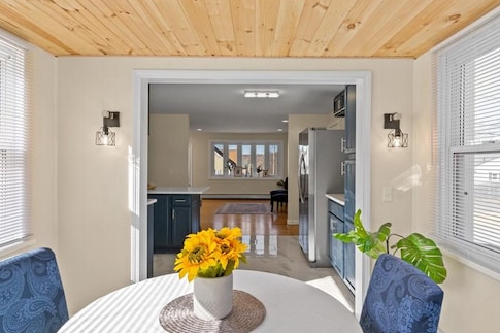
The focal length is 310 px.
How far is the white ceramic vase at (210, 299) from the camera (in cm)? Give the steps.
Edges: (212, 278), (212, 320)
Real size ~ 16.8 cm
Size in the image = 320 - 278 = 42 px
Depth = focal length * real size / size in the image = 310 * 16.8 / 42 = 124.0 cm
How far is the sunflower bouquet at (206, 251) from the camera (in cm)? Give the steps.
Edges: (175, 259), (247, 248)
Real size ~ 28.7 cm
Size in the image = sqrt((247 - 175)**2 + (259 - 248)**2) = 73 px
Depth = focal length * real size / size in the image = 310 * 28.7 / 73 = 121.9 cm
